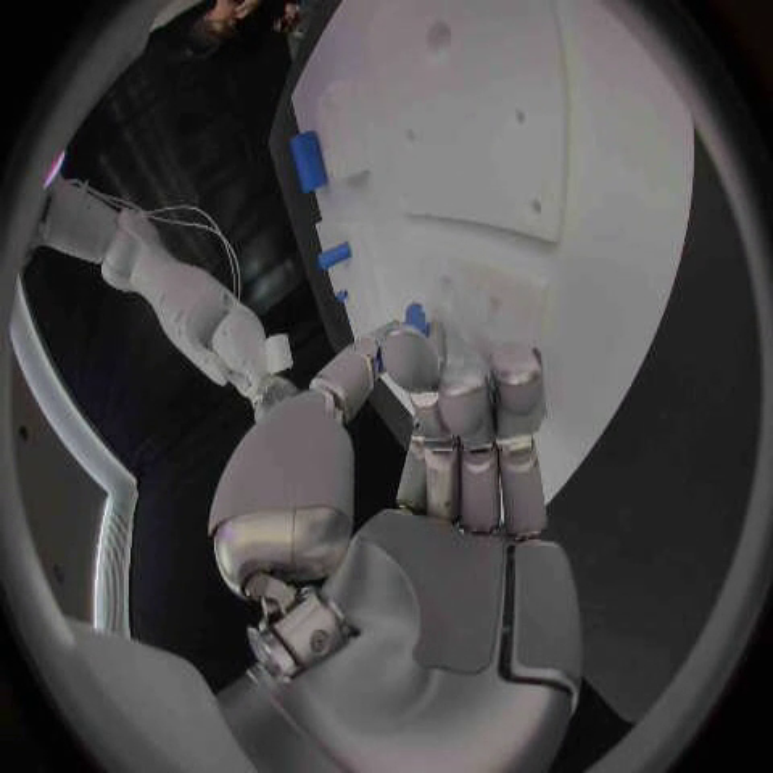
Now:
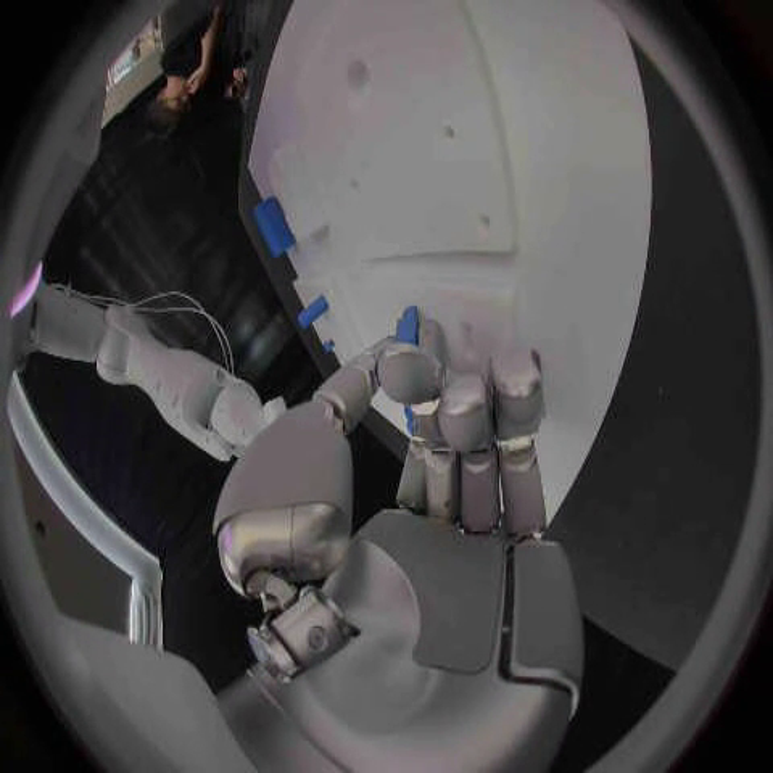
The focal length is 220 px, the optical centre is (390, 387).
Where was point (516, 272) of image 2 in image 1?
[552, 266]
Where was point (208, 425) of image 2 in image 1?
[209, 346]
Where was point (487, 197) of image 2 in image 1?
[542, 186]
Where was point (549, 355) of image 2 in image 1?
[568, 354]
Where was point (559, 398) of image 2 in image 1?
[568, 399]
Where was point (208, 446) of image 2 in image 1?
[206, 367]
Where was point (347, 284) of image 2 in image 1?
[375, 235]
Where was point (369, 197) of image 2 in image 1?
[422, 153]
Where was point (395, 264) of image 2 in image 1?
[432, 227]
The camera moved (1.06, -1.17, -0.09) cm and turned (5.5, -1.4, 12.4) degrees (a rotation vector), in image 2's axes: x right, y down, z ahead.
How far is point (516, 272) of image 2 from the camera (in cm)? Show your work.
Same point in image 1: (552, 266)
Lens distortion: too large to triangulate
Depth by eye ≈ 8.2 cm
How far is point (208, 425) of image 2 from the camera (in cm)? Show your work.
Same point in image 1: (209, 346)
Lens distortion: too large to triangulate
Depth by eye ≈ 30.5 cm
